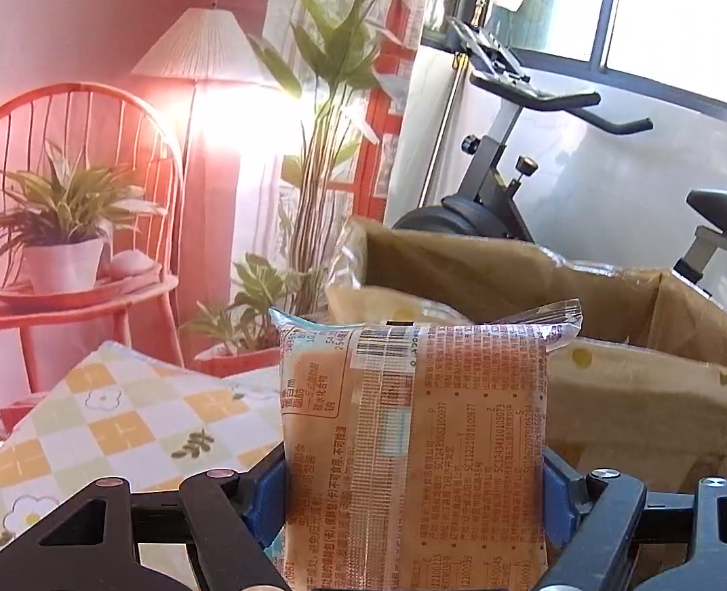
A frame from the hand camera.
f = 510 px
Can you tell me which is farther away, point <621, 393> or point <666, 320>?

Point <666, 320>

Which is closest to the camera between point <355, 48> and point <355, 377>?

Point <355, 377>

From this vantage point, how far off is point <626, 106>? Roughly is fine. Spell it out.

One thousand one hundred seventy-two millimetres

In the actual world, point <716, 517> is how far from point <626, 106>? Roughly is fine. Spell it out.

One thousand three hundred ninety-three millimetres

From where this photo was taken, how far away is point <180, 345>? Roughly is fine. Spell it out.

Nine hundred thirty-eight millimetres

